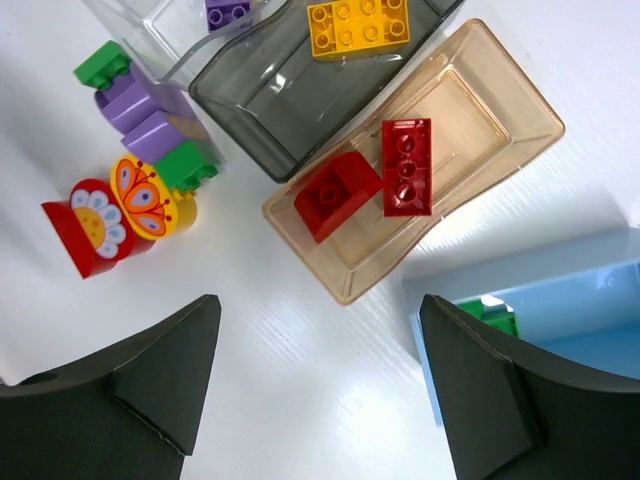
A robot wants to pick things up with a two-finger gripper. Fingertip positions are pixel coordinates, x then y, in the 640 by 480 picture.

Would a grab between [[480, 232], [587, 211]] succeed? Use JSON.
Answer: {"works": false, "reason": "misses"}

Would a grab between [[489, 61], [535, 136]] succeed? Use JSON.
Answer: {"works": false, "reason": "too_narrow"}

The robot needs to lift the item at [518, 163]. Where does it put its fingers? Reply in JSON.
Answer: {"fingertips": [[473, 123], [553, 73]]}

